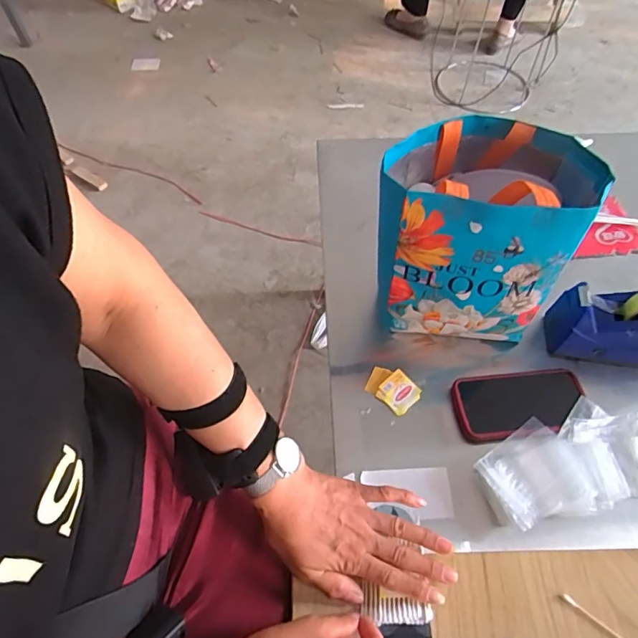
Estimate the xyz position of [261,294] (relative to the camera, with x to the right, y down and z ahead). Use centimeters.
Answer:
(-16.3, -6.8, 133.6)

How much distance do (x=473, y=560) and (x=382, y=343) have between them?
333mm

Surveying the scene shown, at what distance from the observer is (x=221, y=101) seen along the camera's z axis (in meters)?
1.84

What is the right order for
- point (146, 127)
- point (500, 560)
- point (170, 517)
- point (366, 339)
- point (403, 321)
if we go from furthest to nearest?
point (146, 127)
point (366, 339)
point (403, 321)
point (500, 560)
point (170, 517)

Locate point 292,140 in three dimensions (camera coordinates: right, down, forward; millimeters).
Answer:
(-100, -665, 1755)

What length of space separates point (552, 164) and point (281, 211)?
1056mm

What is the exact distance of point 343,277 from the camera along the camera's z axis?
74.8 centimetres

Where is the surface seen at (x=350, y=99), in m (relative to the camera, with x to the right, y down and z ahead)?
(0.125, -0.863, 1.856)

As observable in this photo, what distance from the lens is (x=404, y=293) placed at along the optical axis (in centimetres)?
62.3

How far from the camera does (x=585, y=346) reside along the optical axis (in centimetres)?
64.8

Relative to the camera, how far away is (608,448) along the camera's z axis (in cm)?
58.5

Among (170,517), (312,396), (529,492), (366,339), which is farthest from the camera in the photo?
(312,396)

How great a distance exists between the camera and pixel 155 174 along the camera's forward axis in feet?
5.31

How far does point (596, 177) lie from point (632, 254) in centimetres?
34.0

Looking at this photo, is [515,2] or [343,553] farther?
[515,2]

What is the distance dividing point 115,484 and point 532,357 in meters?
0.58

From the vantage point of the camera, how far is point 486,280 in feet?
1.87

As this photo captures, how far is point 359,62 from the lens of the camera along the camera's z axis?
2.10 metres

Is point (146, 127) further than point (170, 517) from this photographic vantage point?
Yes

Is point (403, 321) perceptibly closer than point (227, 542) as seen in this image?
No

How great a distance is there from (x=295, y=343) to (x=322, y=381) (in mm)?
137

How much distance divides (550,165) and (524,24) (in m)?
2.03

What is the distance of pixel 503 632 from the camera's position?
0.44 metres
